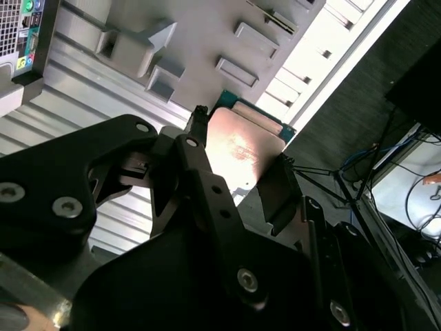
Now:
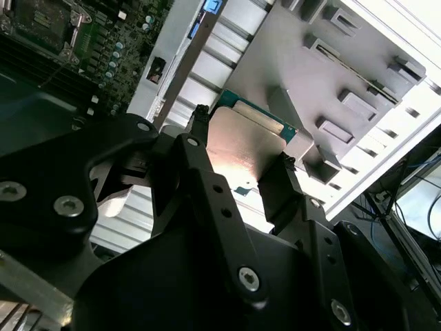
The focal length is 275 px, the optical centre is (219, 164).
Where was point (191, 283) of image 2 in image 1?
on the gripper
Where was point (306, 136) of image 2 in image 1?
[140, 43]
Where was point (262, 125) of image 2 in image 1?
moved
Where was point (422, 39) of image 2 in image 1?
out of view
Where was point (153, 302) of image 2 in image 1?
on the gripper
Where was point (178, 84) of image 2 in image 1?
[49, 15]
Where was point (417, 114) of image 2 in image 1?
[328, 53]
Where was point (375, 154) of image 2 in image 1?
[291, 104]
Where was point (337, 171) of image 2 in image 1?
hidden
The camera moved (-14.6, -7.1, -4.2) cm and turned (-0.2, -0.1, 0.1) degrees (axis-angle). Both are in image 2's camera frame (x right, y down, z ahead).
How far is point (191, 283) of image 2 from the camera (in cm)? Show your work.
Match in image 1: it moves with the camera, so can't triangulate
Depth ≈ 6.4 cm
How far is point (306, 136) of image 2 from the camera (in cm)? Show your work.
Match in image 1: (140, 43)
Lens distortion: small
With the camera's turn undone = (140, 43) rotated by (0.2, 0.1, -0.1) degrees = (140, 42)
Parallax in x = 140 − 306 = -166 px
Pixels from centre = 140 − 219 = -79 px
Depth = (focal length × move right − pixels from centre × move ahead) ÷ parallax = (275 × (-14.6) − (-79) × (-4.2)) ÷ (-166) = (-4015 − 331.8) ÷ (-166) = -4346.8 ÷ (-166) = 26.2 cm
